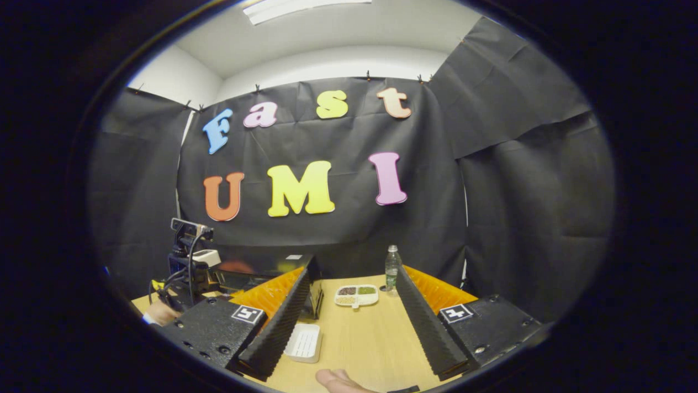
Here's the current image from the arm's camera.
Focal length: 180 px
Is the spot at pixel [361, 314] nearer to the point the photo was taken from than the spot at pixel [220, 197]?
Yes

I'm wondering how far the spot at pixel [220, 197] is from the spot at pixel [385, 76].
Going straight from the spot at pixel [385, 76] to the spot at pixel [220, 197] covers 1.518 m.

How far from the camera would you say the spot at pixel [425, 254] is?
The camera's distance to the spot at pixel [425, 254] comes out to 0.862 m.

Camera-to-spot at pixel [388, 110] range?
The camera is separated from the spot at pixel [388, 110] by 0.985 m.

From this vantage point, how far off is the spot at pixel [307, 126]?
Seen from the camera, the spot at pixel [307, 126] lies at a depth of 0.975 m.

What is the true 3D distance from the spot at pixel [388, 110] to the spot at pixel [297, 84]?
The distance separating the spot at pixel [388, 110] and the spot at pixel [297, 84] is roughly 0.671 m.

